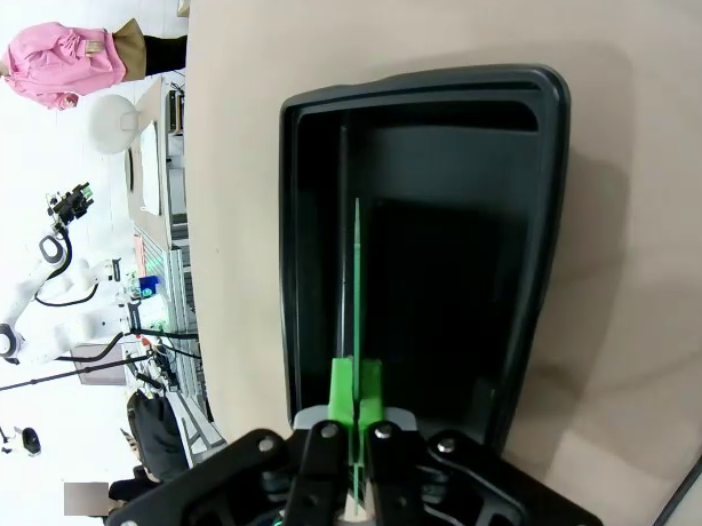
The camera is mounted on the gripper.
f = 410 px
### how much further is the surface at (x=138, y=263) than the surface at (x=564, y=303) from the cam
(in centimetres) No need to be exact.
185 cm

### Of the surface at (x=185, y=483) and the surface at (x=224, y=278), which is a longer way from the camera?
the surface at (x=224, y=278)

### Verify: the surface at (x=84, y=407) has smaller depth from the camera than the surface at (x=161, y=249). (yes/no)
no

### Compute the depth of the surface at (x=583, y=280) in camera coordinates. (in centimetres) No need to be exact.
11 cm

